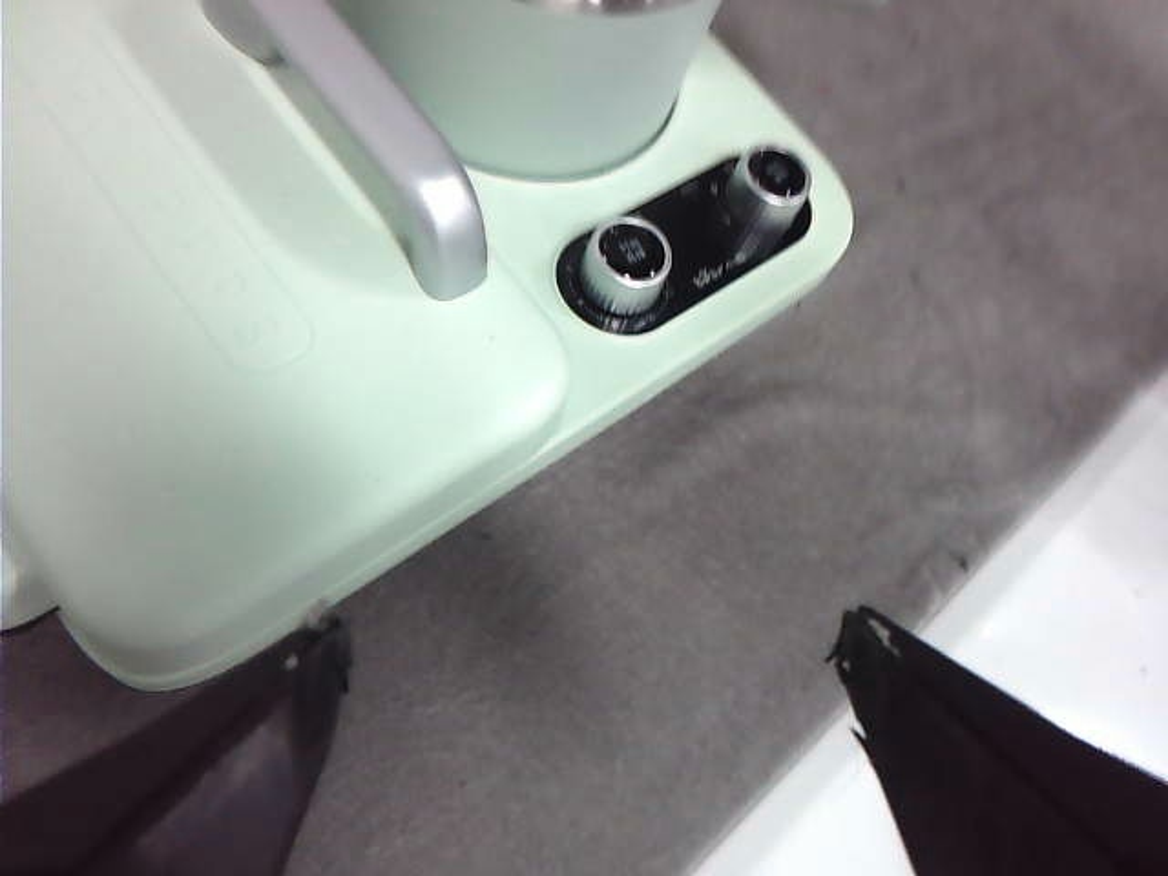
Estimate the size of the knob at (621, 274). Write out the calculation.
True size ~ 3.8 cm
Edge pixels: (609, 312), (641, 219)
Size in pixels = sqrt((641 - 609)**2 + (312 - 219)**2) = 98 px
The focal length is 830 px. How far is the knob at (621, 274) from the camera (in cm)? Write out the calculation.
Depth = focal length * true size / size in pixels = 830 * 3.8 / 98 = 32.2 cm
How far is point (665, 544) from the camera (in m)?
0.35
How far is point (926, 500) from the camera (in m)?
0.40
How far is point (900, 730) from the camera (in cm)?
10.2
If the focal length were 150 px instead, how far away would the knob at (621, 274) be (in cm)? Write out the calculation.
Depth = focal length * true size / size in pixels = 150 * 3.8 / 98 = 5.8 cm
